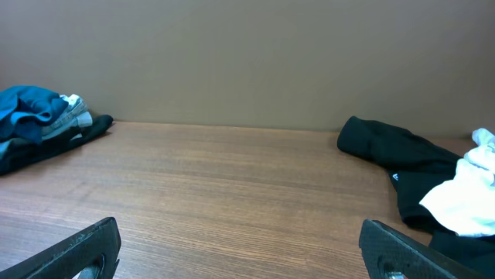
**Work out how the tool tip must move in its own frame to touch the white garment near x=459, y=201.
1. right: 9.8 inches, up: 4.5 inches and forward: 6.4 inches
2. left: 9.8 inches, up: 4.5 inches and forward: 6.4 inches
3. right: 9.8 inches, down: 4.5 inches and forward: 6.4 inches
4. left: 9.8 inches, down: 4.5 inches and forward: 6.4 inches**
3

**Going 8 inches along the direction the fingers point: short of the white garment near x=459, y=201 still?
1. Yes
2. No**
2

